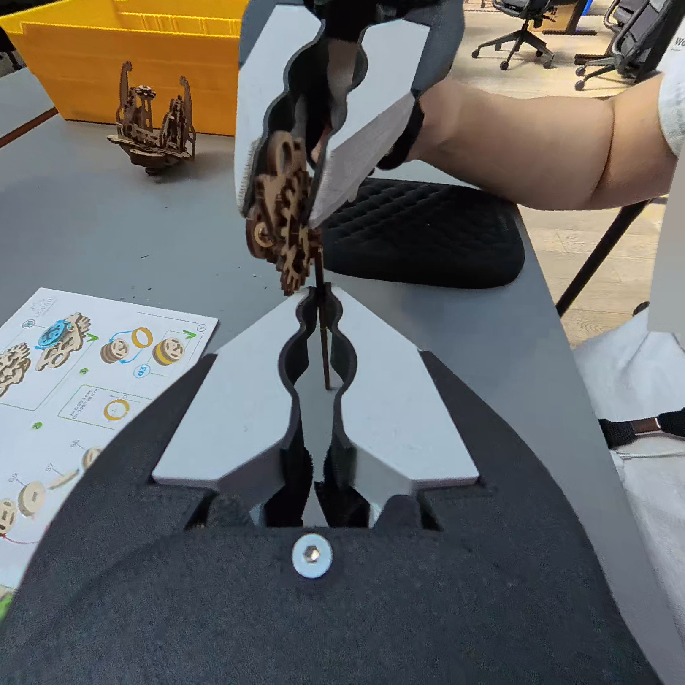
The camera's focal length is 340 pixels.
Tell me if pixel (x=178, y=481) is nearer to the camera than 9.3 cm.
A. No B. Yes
B.

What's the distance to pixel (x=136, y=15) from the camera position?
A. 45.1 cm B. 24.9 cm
A.

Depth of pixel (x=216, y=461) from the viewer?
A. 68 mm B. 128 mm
A.

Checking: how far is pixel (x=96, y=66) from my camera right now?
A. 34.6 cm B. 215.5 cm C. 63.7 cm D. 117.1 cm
A.

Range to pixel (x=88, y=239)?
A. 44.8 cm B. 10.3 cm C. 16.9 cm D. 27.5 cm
D.

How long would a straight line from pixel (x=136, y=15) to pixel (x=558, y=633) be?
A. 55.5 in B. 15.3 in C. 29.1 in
C.

